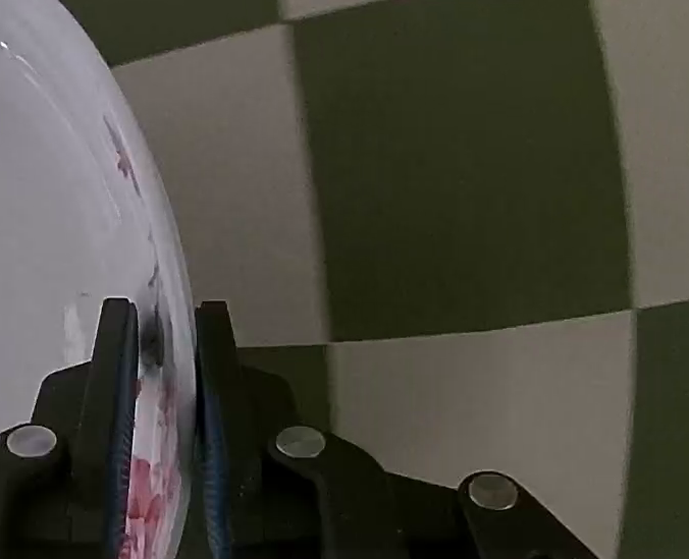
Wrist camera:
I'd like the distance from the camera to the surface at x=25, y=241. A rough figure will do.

It's roughly 14 cm from the lens.

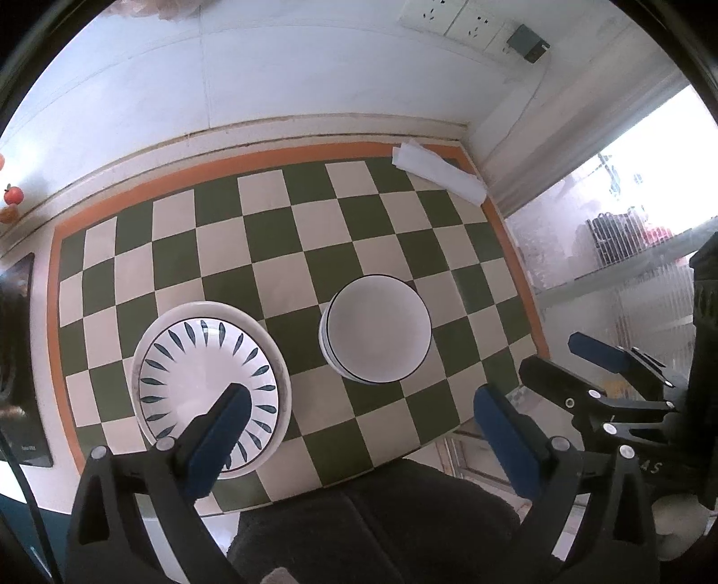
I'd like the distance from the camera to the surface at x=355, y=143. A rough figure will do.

It's roughly 46 cm from the lens.

